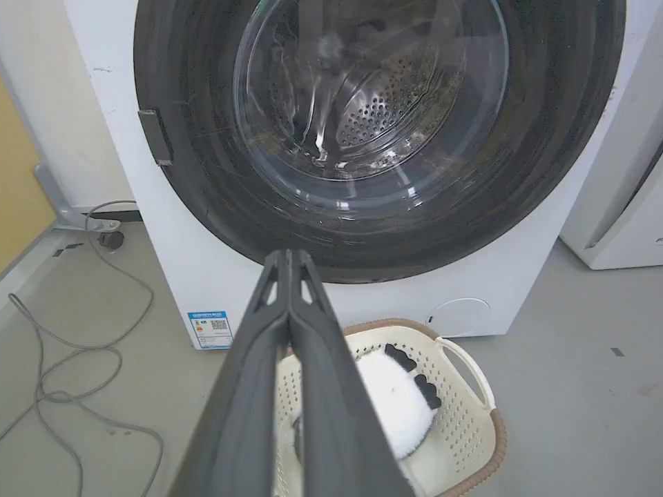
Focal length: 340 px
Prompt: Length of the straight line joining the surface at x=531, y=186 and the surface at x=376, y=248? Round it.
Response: 20 centimeters

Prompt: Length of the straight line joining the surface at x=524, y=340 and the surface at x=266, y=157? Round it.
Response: 62 centimeters

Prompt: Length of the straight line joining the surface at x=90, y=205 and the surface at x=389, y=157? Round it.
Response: 101 centimeters

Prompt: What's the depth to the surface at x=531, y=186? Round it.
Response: 42 centimeters

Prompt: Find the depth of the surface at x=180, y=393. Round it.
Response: 61 centimeters

